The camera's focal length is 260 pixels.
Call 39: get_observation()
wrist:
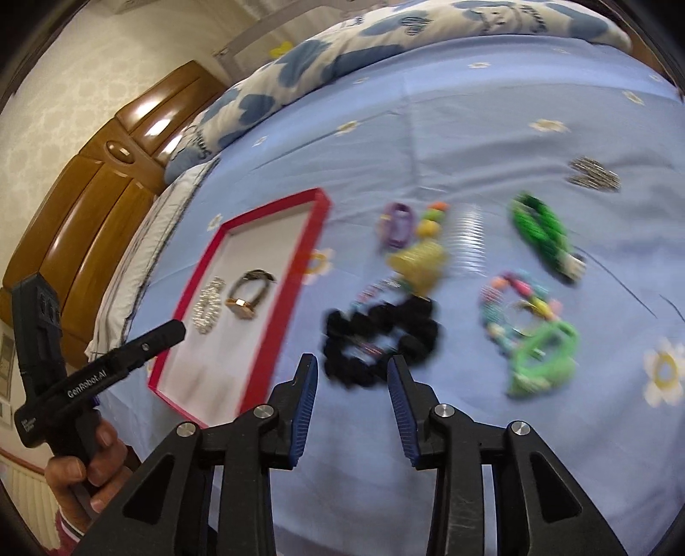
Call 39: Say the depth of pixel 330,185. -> 335 mm
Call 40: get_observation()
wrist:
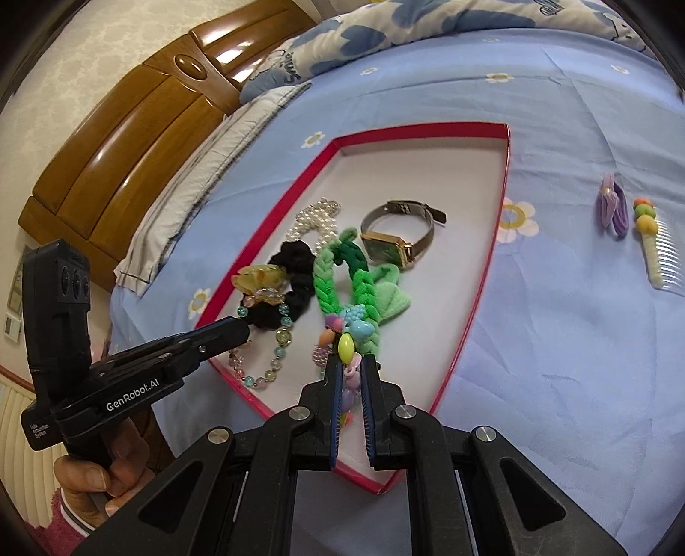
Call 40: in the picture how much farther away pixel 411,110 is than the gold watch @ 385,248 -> 119 mm
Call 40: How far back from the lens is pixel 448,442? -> 69 mm
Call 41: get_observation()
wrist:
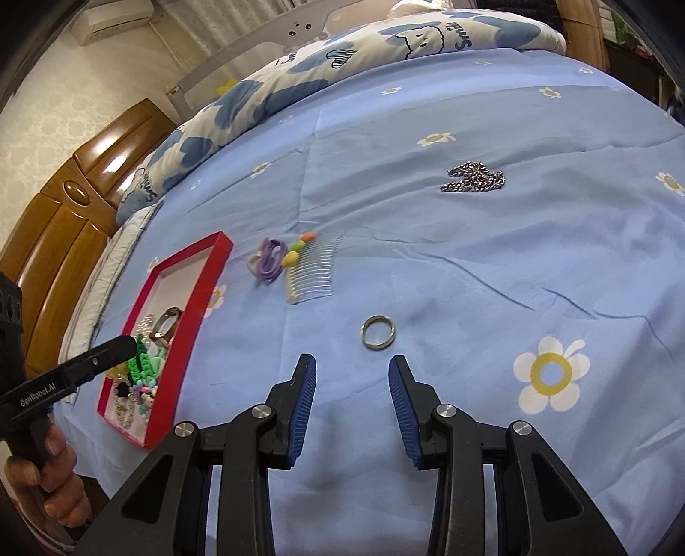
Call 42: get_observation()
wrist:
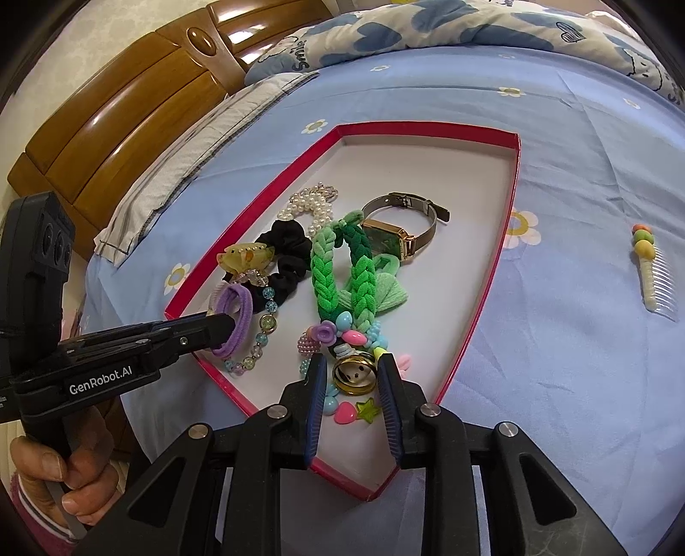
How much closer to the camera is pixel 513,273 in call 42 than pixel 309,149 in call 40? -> 225 mm
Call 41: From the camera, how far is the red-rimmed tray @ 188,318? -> 250 mm
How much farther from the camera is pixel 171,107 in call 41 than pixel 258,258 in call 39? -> 818 mm
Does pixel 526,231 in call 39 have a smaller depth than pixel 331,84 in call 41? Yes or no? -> yes
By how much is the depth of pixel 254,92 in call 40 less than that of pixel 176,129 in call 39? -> 254 mm
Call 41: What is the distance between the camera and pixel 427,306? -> 172 mm
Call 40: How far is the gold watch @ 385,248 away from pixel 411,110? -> 258 mm
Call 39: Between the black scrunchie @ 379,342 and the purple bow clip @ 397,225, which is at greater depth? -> the purple bow clip
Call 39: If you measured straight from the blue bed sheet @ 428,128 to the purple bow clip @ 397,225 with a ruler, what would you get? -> 192 mm
